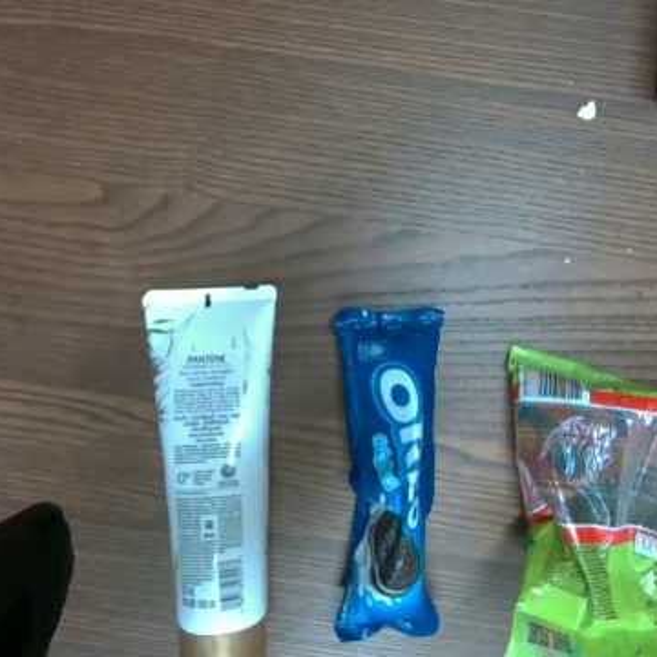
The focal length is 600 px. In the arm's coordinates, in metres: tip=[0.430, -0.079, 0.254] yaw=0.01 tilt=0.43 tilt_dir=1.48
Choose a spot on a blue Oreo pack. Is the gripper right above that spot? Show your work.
Blue Oreo pack: pixel (385, 338)
Spot straight below the gripper: (352, 379)
Error right in the image ≈ 0.018 m
Error up in the image ≈ 0.023 m
Image right, in the arm's axes = (cos(yaw), sin(yaw)) = (cos(0.01), sin(0.01)) = (1.000, 0.010)
Image up, in the arm's axes = (-sin(yaw), cos(yaw)) = (-0.010, 1.000)
Move = error right × image right + error up × image up = 0.018 × (1.000, 0.010) + 0.023 × (-0.010, 1.000) = (0.018, 0.023) m
Goal = tip + move = (0.430, -0.079) + (0.018, 0.023) = (0.448, -0.056) m
Distance to move = √(0.018² + 0.023²) = 0.029 m
Lined up (within 0.02 m)? 0.029 ≥ 0.02, so no
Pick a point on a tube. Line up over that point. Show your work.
Tube: pixel (208, 325)
Spot straight below the gripper: (352, 379)
Error right in the image ≈ -0.083 m
Error up in the image ≈ 0.030 m
Image right, in the arm's axes = (cos(yaw), sin(yaw)) = (cos(0.01), sin(0.01)) = (1.000, 0.010)
Image up, in the arm's axes = (-sin(yaw), cos(yaw)) = (-0.010, 1.000)
Move = error right × image right + error up × image up = -0.083 × (1.000, 0.010) + 0.030 × (-0.010, 1.000) = (-0.083, 0.029) m
Goal = tip + move = (0.430, -0.079) + (-0.083, 0.029) = (0.347, -0.050) m
Distance to move = √((-0.083)² + 0.029²) = 0.088 m
Already lined up (within 0.02 m)? 0.088 ≥ 0.02, so no
